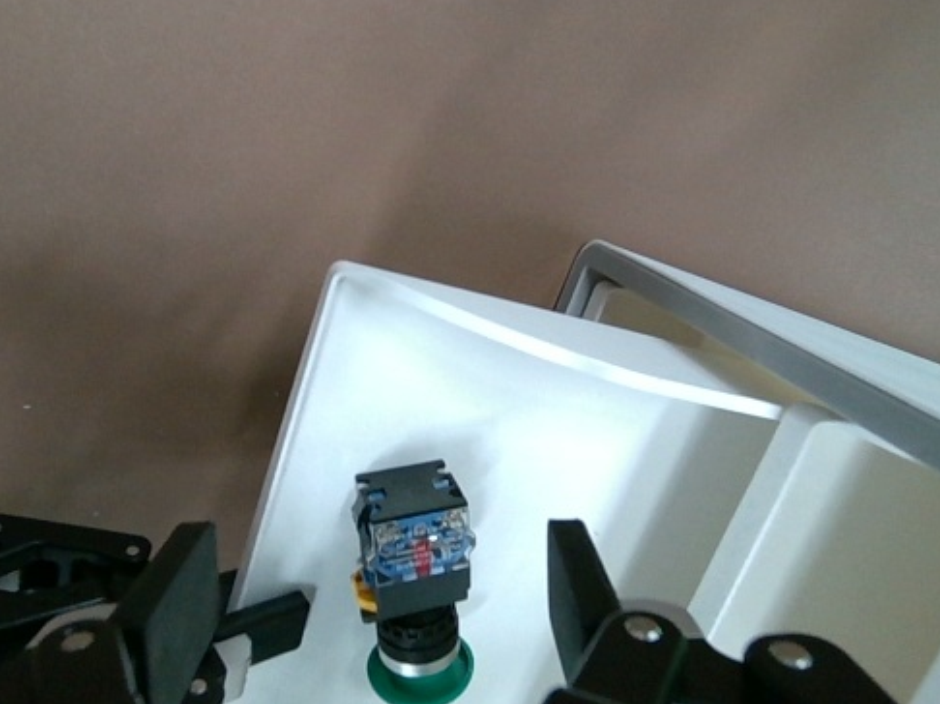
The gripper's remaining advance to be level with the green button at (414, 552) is 6.6cm.
